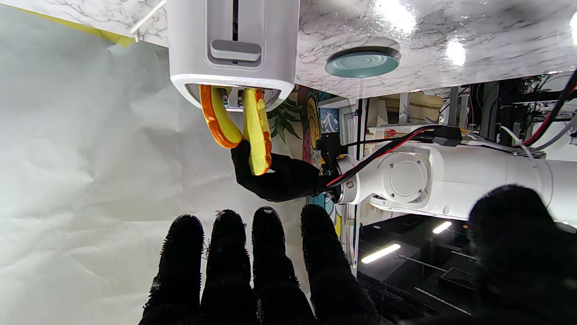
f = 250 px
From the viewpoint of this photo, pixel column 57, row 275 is sixty-six centimetres away.
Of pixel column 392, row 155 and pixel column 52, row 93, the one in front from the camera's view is pixel column 392, row 155.
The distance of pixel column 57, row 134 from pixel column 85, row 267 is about thirty-eight centimetres.
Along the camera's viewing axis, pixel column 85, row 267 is seventy centimetres out.
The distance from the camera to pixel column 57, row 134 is sixty-five centimetres.
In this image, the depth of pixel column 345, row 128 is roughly one hundred forty-seven centimetres.
